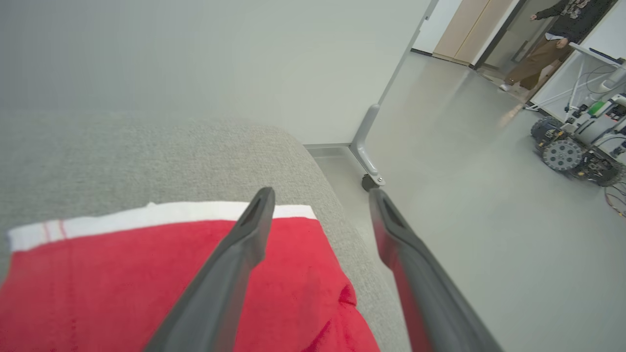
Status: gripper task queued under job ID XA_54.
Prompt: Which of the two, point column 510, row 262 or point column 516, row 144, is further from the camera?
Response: Point column 516, row 144.

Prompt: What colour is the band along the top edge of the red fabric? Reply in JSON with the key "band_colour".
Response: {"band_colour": "white"}

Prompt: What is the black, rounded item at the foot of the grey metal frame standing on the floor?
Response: a caster wheel

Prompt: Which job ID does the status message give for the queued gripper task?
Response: The queued gripper task has job ID XA_54.

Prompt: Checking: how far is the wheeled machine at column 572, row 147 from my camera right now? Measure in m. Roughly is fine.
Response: 1.5m.

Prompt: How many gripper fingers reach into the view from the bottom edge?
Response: There are two gripper fingers.

